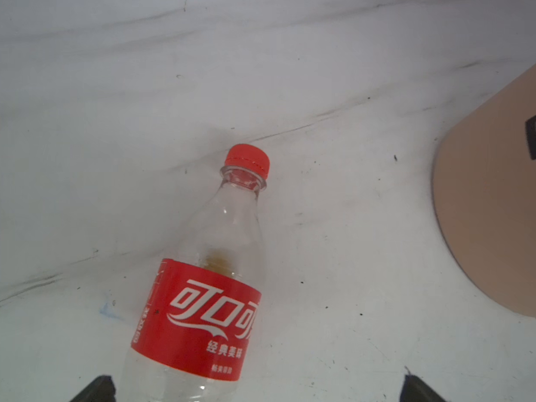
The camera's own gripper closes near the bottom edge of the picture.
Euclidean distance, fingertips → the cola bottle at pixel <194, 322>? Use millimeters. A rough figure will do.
55 millimeters.
